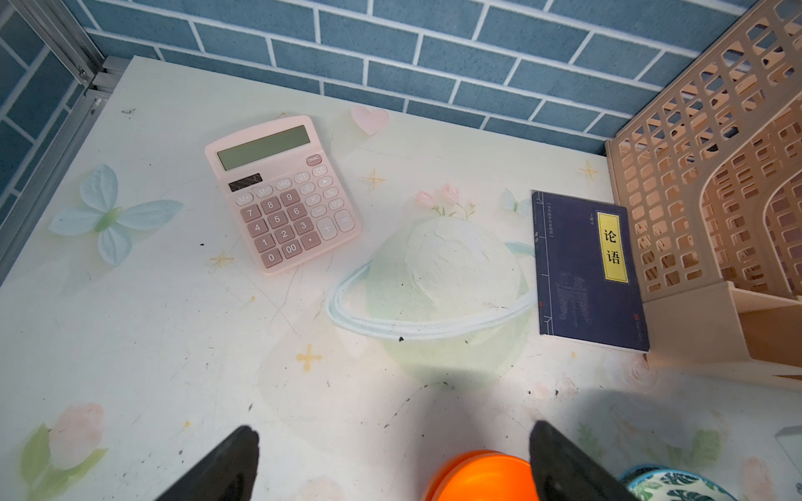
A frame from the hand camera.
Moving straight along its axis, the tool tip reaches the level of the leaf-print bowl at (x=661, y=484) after 6.8 cm.
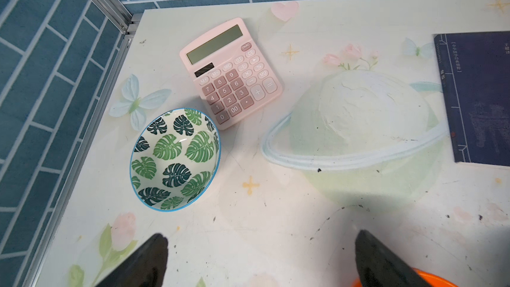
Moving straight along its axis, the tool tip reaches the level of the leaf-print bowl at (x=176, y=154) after 18.2 cm.
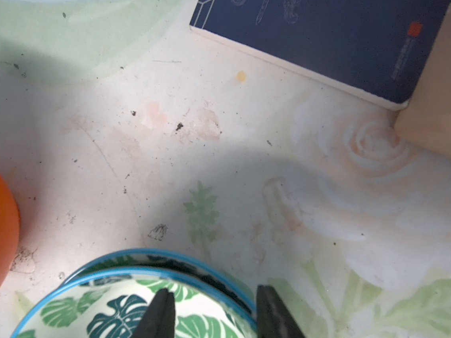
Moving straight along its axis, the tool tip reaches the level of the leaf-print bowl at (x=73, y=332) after 1.7 cm.
